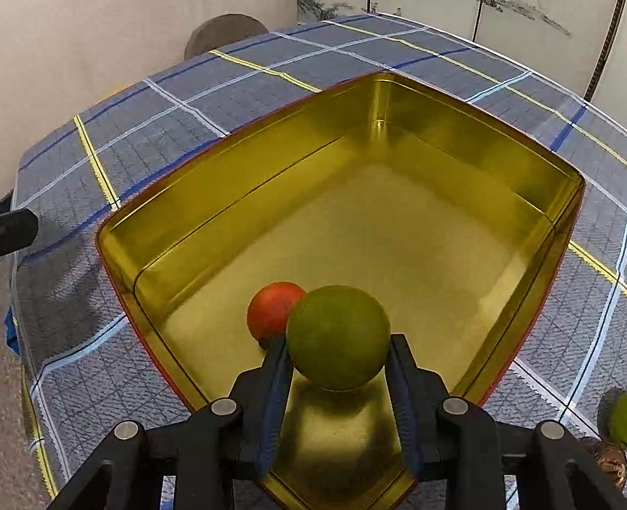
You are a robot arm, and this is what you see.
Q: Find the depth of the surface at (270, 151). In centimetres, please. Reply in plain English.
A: The surface at (270, 151) has a depth from the camera of 20.8 centimetres.
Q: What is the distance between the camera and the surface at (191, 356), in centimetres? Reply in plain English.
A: The distance from the camera to the surface at (191, 356) is 15.4 centimetres.
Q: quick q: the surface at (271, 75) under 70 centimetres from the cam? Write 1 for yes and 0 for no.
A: 1
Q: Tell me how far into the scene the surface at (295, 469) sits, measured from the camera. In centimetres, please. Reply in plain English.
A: The surface at (295, 469) sits 12.1 centimetres from the camera.
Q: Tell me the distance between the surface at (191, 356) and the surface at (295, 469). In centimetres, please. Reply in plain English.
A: Between the surface at (191, 356) and the surface at (295, 469), the distance is 7.5 centimetres.
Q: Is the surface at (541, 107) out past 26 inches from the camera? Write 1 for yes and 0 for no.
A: 0
